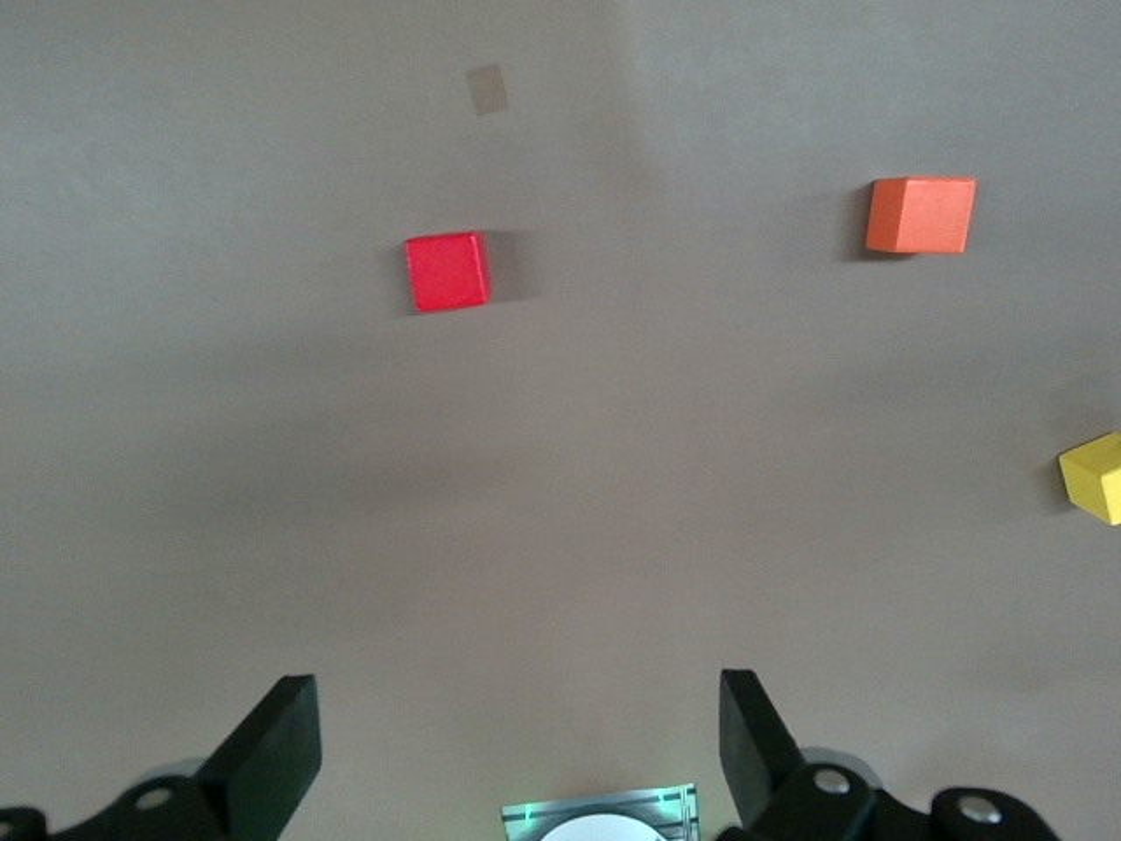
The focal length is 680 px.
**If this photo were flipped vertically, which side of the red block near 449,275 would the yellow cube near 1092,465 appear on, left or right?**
Right.

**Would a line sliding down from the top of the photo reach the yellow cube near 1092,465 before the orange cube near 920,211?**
No.

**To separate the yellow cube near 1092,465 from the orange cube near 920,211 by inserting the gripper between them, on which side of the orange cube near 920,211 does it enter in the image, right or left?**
Right.

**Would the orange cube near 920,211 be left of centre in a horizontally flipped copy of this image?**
Yes.

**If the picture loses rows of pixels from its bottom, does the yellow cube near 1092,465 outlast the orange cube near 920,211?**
No.

